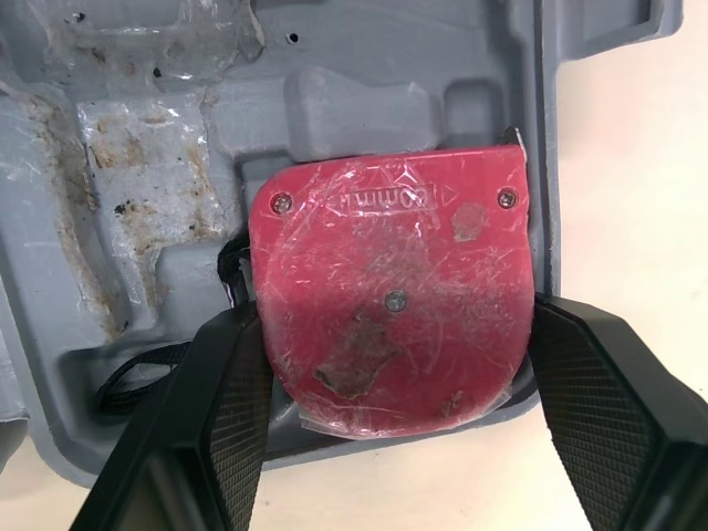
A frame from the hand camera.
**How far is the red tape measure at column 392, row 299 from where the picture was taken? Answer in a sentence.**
The red tape measure at column 392, row 299 is at a depth of 84 mm.

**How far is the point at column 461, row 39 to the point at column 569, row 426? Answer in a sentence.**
The estimated distance from the point at column 569, row 426 to the point at column 461, row 39 is 82 mm.

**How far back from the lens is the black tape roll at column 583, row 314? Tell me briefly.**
There isn't a black tape roll in this view.

